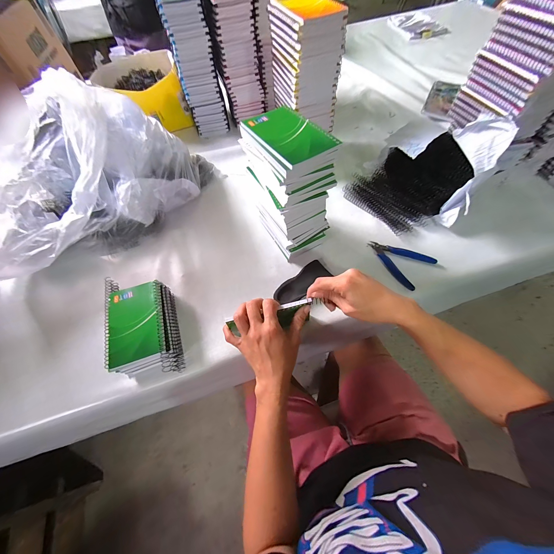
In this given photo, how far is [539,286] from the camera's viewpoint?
1148 millimetres

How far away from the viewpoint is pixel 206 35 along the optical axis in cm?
55.0

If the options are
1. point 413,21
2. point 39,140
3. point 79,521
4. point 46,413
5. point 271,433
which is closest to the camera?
point 271,433

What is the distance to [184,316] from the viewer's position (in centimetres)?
43.6

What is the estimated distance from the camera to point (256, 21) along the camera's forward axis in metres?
0.558

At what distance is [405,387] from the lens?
1.563ft

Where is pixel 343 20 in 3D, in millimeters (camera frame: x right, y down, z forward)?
(106, -409, 382)

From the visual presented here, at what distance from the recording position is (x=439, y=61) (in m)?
0.842

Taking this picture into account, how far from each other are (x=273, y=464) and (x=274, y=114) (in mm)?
473

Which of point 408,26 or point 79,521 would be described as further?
point 408,26

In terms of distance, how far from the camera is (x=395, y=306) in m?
0.300

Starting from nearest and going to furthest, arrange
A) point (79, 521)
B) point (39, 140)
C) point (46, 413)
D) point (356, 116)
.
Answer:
point (46, 413) → point (39, 140) → point (356, 116) → point (79, 521)

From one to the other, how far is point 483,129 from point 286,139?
32.8cm

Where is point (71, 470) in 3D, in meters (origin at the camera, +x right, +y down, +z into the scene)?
(-0.800, 0.755, 0.935)

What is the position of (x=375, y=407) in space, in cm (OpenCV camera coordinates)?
(18.9, 25.1, 46.0)

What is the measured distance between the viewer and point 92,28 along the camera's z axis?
5.278 ft

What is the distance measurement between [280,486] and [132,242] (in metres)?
0.505

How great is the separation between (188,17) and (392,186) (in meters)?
0.577

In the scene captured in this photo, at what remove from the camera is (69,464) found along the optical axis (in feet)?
3.067

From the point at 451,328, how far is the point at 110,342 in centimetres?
47.9

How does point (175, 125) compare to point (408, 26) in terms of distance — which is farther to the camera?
point (408, 26)

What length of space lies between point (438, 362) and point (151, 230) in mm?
566

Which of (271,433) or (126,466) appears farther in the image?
(126,466)
